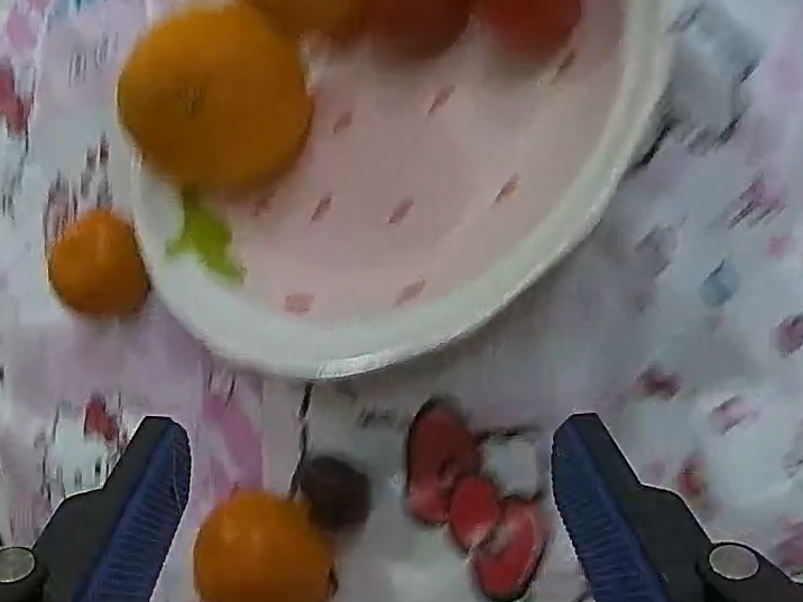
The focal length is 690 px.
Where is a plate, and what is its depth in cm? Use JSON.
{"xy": [442, 181], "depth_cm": 20.5}
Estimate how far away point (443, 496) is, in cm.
18.3
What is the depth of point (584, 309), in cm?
16.7
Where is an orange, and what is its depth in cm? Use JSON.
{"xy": [212, 94], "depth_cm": 20.2}
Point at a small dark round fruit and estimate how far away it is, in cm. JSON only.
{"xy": [337, 494], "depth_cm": 19.4}
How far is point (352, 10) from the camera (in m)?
0.22
